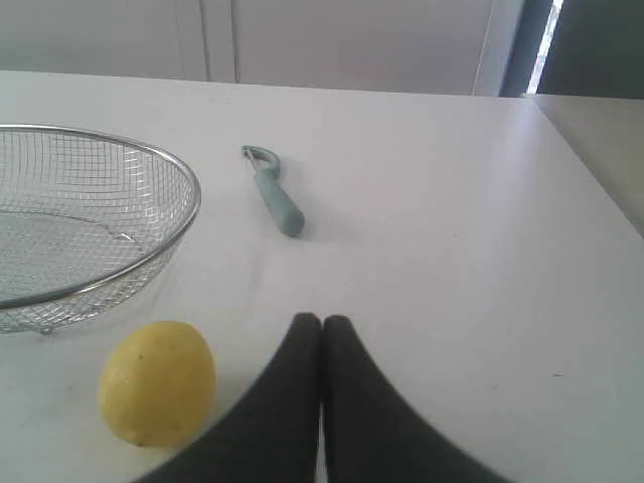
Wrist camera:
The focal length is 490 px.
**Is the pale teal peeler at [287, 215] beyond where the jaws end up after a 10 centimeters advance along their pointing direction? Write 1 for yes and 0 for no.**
1

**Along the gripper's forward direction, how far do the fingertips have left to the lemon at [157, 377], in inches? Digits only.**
4.1

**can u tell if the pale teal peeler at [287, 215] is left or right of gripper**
left

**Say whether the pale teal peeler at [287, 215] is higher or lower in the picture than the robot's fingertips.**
higher

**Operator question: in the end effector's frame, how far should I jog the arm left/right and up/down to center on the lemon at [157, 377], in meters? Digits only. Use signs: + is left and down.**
+0.079, +0.088

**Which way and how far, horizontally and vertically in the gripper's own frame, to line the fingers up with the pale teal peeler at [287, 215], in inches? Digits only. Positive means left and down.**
+1.0, +2.8

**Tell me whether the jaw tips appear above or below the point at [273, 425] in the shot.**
above

